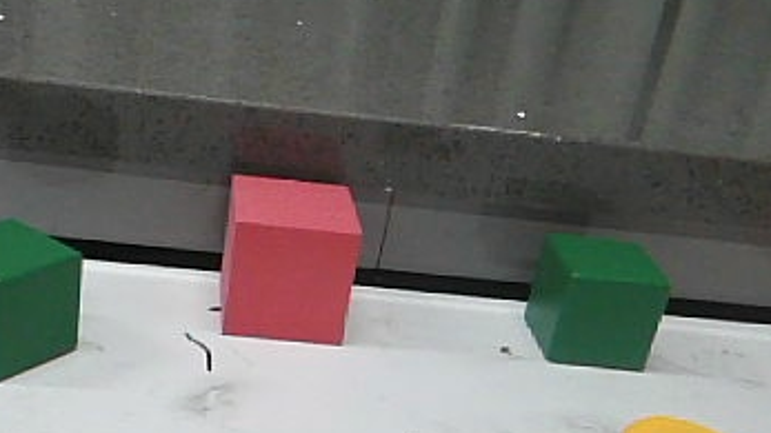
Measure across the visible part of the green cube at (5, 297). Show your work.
Real size ≈ 7.2 cm
Endpoints: (5, 220), (5, 378)
Size in pixels = 378 - 220 = 158 px
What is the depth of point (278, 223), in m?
0.499
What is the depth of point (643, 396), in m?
0.518
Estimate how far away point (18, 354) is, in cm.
46.6
